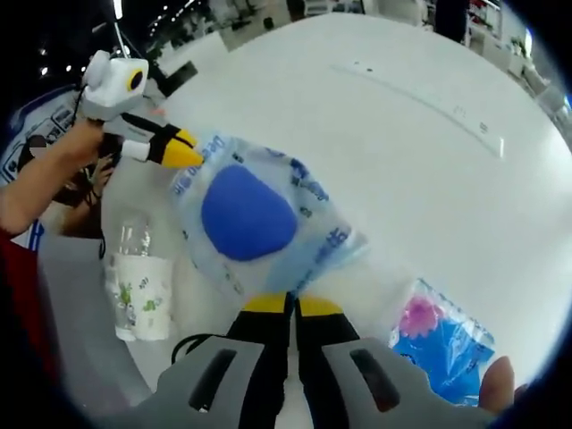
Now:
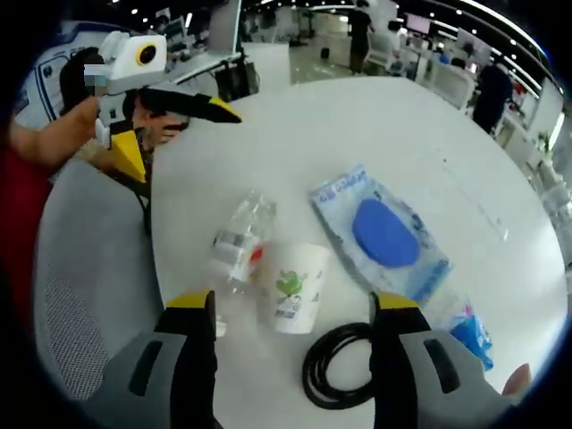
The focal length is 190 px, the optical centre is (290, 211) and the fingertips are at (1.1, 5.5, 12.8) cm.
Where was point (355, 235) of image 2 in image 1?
[204, 226]
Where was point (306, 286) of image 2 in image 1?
[133, 296]
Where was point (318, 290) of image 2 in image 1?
[150, 298]
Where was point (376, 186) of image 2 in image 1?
[235, 145]
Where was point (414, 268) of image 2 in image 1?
[283, 255]
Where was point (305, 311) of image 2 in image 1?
[143, 319]
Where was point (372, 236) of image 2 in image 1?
[219, 222]
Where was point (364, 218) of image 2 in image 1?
[212, 199]
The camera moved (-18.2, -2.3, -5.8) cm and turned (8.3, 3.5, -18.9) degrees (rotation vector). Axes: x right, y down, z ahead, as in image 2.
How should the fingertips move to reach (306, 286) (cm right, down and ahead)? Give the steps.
In image 1: (133, 296)
Lens distortion: too large to triangulate
Depth by eye ≈ 15.4 cm
Right of the camera ≈ 1.4 cm
Down from the camera ≈ 6.5 cm
From the fingertips = (right, down, depth) − fingertips = (1.4, 6.5, 15.4) − (1.1, 5.5, 12.8) = (0.3, 1.0, 2.6) cm
Between the fingers? no
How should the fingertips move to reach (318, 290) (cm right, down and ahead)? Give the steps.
In image 1: (150, 298)
Lens distortion: too large to triangulate
Depth by eye ≈ 16.2 cm
Right of the camera ≈ 2.6 cm
Down from the camera ≈ 7.2 cm
From the fingertips = (right, down, depth) − fingertips = (2.6, 7.2, 16.2) − (1.1, 5.5, 12.8) = (1.5, 1.7, 3.4) cm
Between the fingers? no
